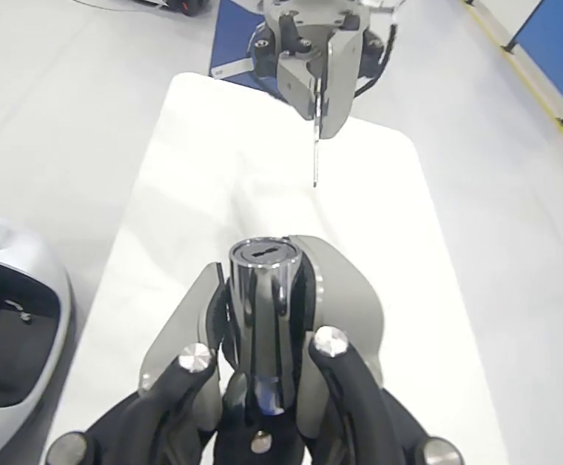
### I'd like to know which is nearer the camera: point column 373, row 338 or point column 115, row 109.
point column 373, row 338

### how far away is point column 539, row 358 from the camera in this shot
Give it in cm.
158.0 centimetres

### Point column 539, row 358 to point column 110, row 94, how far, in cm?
229.9 centimetres

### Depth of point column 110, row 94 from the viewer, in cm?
167.3 centimetres

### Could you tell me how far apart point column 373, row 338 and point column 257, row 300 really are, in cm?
3.4 centimetres

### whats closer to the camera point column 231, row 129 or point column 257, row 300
point column 257, row 300

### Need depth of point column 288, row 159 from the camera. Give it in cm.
73.6 centimetres

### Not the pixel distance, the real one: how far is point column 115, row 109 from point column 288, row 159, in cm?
126.3 centimetres

